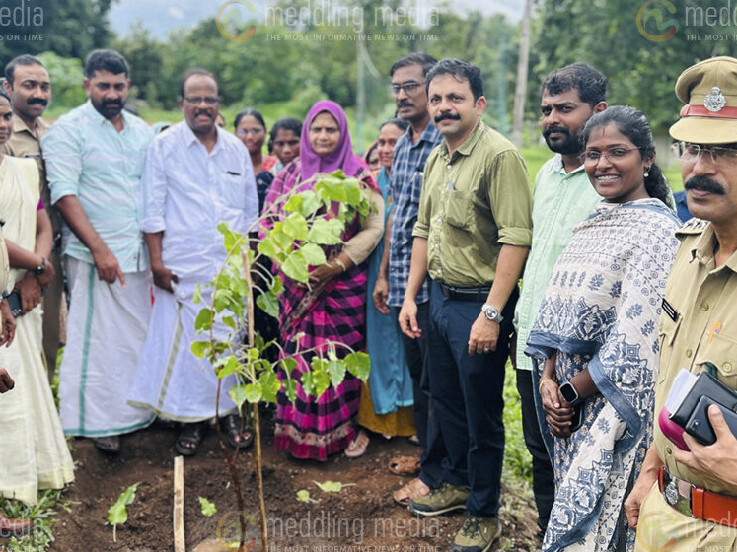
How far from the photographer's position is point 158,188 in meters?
4.48

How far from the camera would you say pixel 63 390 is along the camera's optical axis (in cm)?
446

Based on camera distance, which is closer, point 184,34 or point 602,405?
point 602,405

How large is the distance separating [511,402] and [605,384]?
2.92 meters

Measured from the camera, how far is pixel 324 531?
378cm

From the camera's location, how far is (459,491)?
380 cm

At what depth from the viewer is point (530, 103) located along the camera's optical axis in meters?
19.8

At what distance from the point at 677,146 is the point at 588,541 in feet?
4.54

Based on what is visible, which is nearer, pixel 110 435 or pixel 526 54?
pixel 110 435

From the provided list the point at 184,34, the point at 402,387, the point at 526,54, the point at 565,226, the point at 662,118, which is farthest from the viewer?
the point at 184,34

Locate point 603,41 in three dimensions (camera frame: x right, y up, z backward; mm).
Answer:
(4440, 4439, -13949)

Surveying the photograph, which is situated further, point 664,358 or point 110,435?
point 110,435

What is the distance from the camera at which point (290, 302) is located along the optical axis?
4398mm

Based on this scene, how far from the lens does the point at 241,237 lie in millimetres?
3022

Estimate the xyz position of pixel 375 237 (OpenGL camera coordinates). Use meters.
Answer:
(0.04, 0.23, -4.34)

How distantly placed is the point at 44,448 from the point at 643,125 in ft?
11.0

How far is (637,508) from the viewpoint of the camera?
2.16m

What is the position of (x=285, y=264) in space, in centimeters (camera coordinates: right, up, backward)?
(-34, 5, -294)

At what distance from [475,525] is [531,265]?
129 centimetres

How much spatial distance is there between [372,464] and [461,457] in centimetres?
86

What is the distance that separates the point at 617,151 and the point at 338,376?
140 cm

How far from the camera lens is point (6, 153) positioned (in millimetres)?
4156

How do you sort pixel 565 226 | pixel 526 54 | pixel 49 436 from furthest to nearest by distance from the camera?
pixel 526 54, pixel 49 436, pixel 565 226
